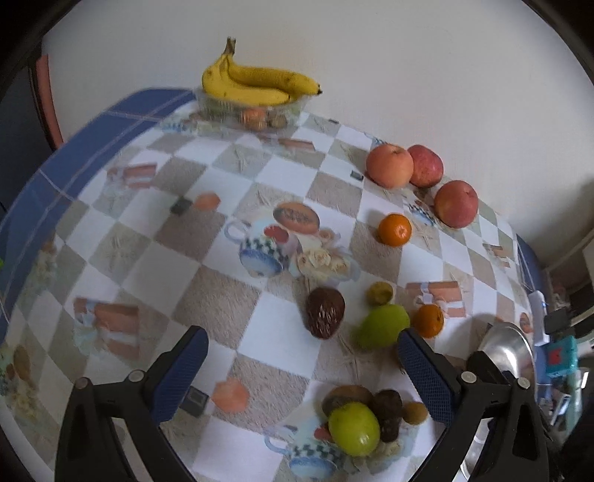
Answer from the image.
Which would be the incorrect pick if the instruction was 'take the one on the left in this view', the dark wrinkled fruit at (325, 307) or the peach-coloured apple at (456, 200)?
The peach-coloured apple
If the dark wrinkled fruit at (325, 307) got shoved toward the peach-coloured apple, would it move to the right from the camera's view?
Yes
